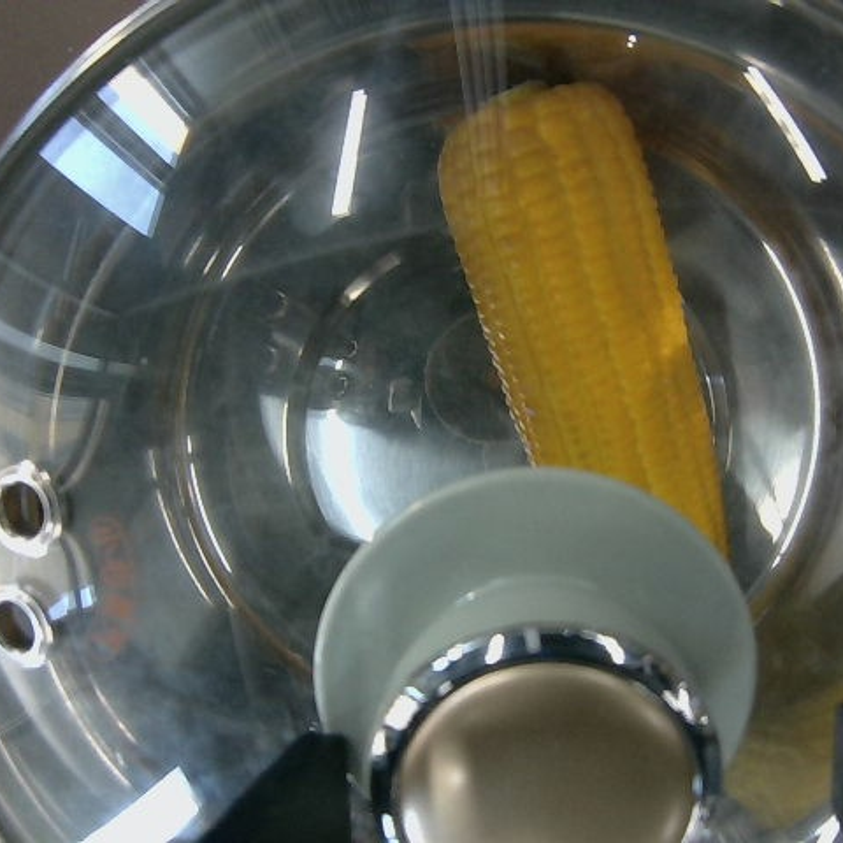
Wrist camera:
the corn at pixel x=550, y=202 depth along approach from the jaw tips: 2.7cm
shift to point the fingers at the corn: Left: 0.5cm, up: 10.5cm
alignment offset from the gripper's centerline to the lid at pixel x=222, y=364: Left: 9.3cm, up: 6.8cm
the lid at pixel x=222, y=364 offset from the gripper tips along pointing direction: 6.9cm
